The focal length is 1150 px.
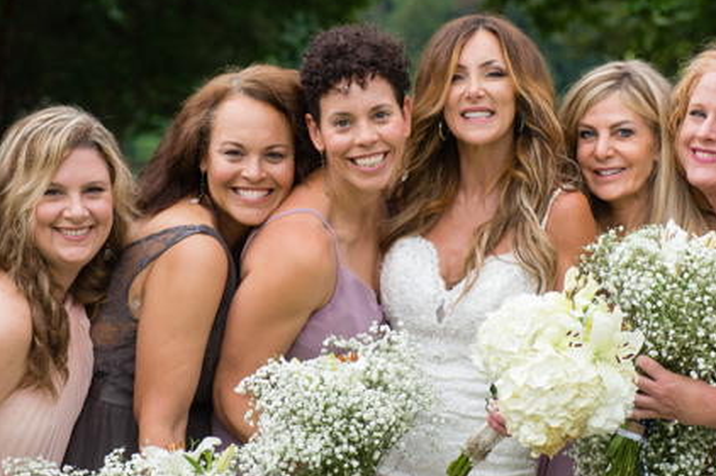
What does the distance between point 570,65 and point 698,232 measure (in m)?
56.6

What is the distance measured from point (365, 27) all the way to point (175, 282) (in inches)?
48.0

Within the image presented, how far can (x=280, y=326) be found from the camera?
4223mm

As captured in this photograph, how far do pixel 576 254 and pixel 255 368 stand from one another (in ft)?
4.31

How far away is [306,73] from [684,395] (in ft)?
6.06

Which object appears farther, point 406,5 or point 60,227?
point 406,5

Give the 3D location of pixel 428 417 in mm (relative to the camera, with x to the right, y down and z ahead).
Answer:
(262, 668, 4245)

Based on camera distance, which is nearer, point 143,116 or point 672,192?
point 672,192

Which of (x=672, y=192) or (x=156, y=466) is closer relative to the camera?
(x=156, y=466)

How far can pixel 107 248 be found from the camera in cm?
441

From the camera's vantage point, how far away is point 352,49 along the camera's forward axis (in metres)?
4.31

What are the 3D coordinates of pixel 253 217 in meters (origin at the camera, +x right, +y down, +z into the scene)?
(-0.41, -0.08, 4.52)

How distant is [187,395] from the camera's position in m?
4.11

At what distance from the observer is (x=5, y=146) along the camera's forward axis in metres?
4.23

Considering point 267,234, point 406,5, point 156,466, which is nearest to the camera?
point 156,466

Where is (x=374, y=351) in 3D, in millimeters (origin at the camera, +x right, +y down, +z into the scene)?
(55, 380, 3828)

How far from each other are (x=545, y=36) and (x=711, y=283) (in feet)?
34.4

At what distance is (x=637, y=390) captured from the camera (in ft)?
12.2

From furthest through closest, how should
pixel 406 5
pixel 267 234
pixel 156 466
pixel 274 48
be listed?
pixel 406 5 > pixel 274 48 > pixel 267 234 > pixel 156 466

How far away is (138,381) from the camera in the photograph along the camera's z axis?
13.6ft

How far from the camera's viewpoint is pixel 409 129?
4.49 m

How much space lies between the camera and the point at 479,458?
12.6 ft

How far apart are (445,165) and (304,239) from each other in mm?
803
